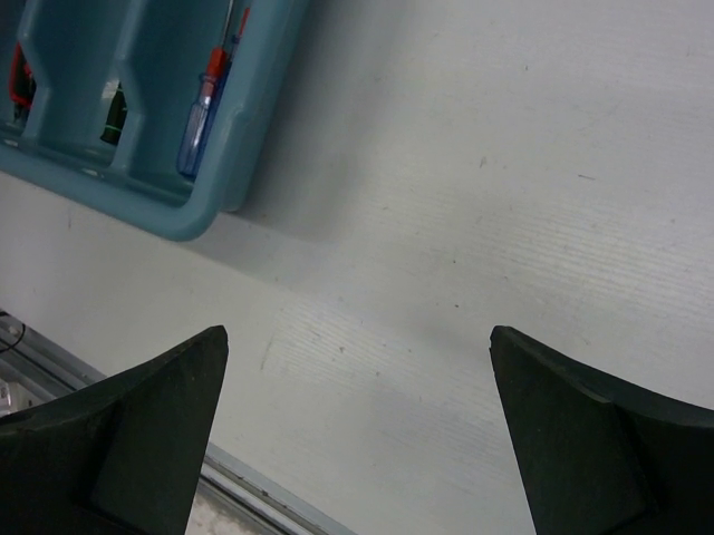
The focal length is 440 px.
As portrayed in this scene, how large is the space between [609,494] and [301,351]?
26.3cm

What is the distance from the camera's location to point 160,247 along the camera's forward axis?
385 mm

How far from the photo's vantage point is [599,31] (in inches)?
10.48

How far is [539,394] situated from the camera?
0.354ft

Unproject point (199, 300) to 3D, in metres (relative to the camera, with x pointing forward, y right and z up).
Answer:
(0.364, -0.136, -0.025)

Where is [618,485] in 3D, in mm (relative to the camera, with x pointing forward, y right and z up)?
(75, 45, -37)

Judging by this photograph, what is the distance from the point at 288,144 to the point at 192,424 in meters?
0.266

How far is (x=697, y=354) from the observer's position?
0.769 ft

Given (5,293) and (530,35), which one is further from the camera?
(5,293)

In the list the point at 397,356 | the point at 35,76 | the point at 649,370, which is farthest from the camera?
the point at 35,76

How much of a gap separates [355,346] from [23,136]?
0.346 metres

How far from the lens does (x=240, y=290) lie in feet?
1.145

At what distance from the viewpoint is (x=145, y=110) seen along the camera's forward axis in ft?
1.093

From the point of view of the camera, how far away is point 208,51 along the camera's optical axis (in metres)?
0.351

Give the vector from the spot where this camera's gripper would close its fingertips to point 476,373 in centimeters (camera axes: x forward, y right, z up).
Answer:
(12.8, 7.4, -4.2)

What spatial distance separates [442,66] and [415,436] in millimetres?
252

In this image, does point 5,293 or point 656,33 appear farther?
point 5,293

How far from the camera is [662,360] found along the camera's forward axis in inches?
9.46

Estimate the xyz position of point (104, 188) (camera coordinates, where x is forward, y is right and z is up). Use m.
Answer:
(0.286, -0.170, 0.054)

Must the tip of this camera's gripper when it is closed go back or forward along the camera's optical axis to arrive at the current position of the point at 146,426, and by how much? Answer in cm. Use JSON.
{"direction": "back", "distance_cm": 5.5}

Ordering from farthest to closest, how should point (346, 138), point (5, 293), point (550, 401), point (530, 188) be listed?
point (5, 293) > point (346, 138) > point (530, 188) > point (550, 401)

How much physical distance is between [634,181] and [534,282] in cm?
8.1

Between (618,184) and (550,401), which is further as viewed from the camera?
(618,184)

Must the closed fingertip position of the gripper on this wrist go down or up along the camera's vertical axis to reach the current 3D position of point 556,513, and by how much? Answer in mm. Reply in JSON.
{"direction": "down", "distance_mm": 33}

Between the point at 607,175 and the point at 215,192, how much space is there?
0.757 ft

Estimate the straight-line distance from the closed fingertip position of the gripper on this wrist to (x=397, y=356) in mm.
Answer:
155

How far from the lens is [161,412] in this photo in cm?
10.0
